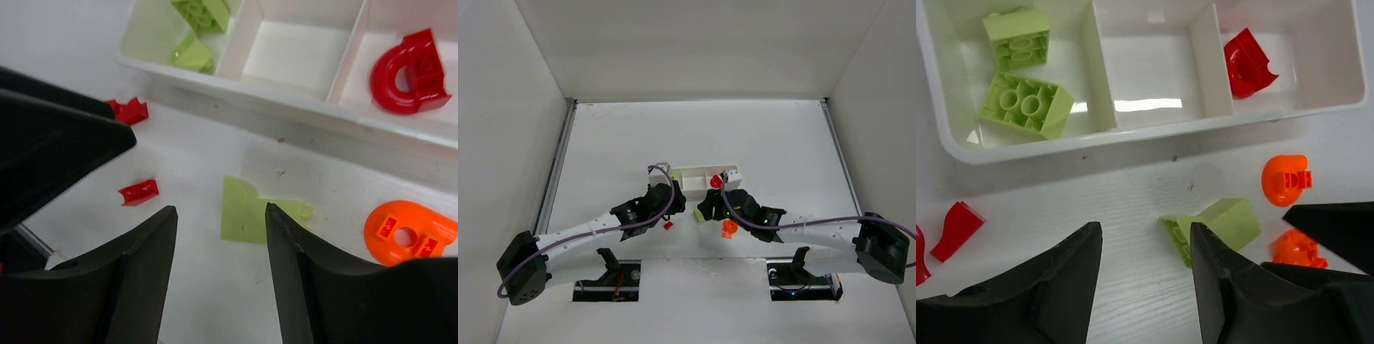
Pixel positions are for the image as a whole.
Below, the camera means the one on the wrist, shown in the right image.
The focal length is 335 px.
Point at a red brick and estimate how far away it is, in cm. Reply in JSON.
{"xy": [1248, 61], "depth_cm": 26.9}
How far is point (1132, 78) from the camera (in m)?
0.25
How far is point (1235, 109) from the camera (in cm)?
28.2
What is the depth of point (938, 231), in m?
0.20
